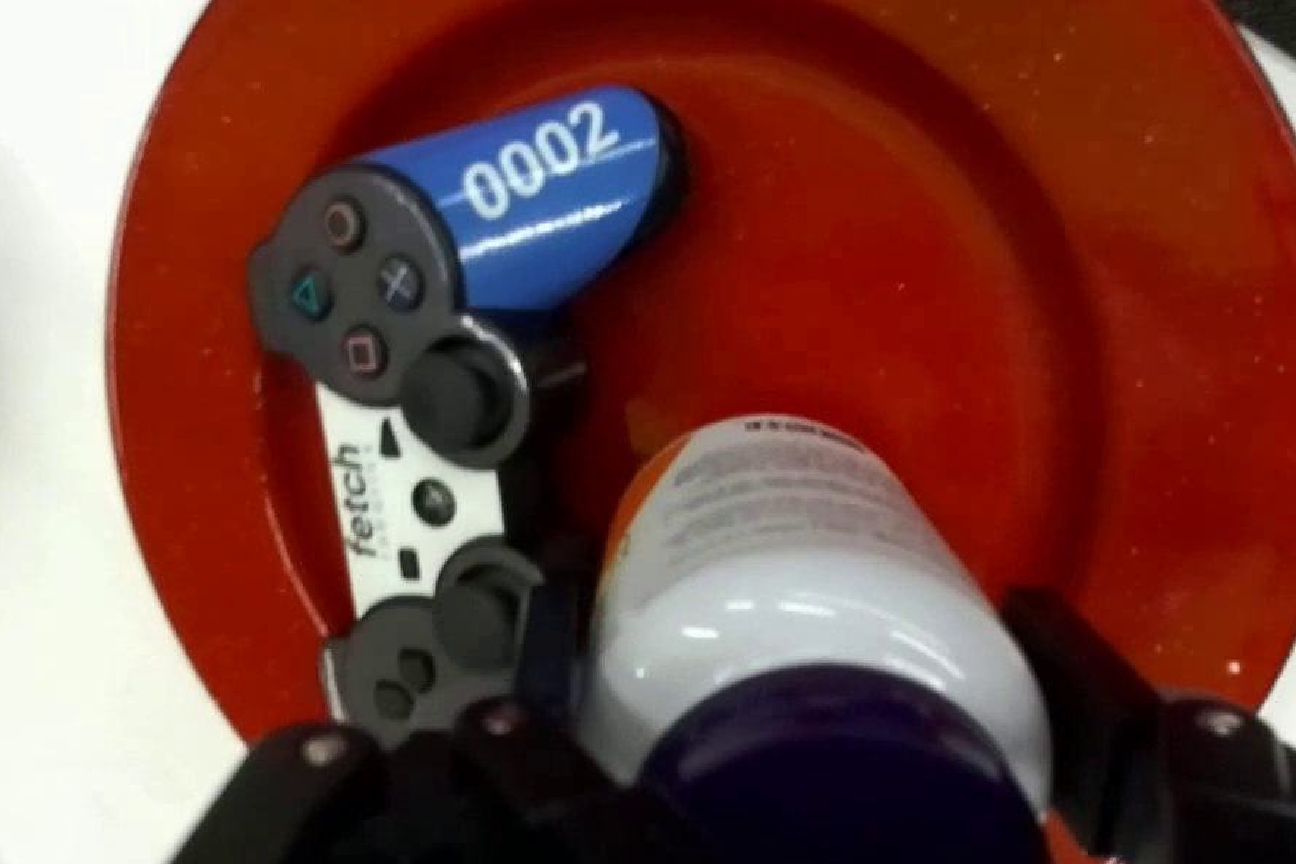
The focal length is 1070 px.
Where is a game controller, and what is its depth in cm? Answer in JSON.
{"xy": [437, 243], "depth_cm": 17.4}
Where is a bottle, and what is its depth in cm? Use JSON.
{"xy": [813, 700], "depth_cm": 12.3}
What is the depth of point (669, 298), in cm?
21.9
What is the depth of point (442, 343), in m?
0.18
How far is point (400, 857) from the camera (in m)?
0.11
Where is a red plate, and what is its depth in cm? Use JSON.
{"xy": [989, 261], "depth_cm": 20.2}
